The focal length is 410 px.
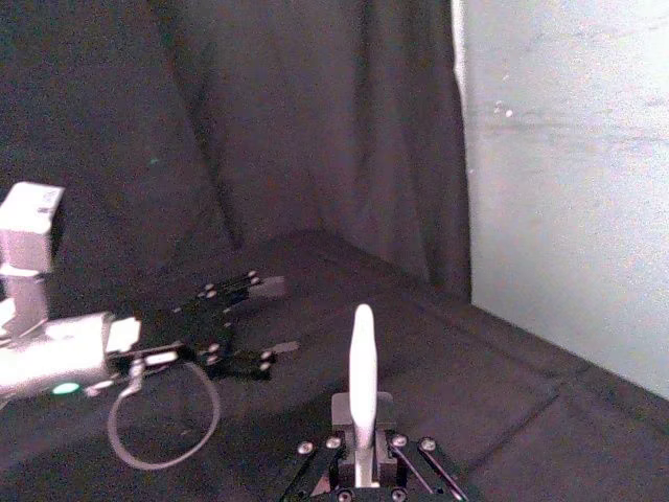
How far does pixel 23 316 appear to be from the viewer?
28.9 centimetres

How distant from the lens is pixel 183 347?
1.107 feet

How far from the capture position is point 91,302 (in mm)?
726

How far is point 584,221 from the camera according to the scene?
0.670 meters

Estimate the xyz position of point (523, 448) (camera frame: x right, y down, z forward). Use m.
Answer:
(0.155, 0.161, 0.334)

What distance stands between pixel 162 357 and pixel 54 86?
1.684ft

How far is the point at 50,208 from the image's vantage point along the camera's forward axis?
0.246 meters

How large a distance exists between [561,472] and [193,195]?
677 mm

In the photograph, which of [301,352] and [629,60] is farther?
[629,60]

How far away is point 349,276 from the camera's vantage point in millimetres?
650

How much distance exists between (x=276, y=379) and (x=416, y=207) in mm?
533

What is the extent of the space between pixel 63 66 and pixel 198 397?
1.738ft

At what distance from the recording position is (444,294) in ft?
1.820

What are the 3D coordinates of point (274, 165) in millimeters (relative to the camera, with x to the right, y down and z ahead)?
(-115, -167, 801)

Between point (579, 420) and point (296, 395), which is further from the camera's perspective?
point (296, 395)

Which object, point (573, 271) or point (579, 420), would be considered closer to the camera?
point (579, 420)

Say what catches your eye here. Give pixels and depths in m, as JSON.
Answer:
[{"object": "handle", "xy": [361, 366], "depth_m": 0.147}]

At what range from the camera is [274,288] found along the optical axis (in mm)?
401
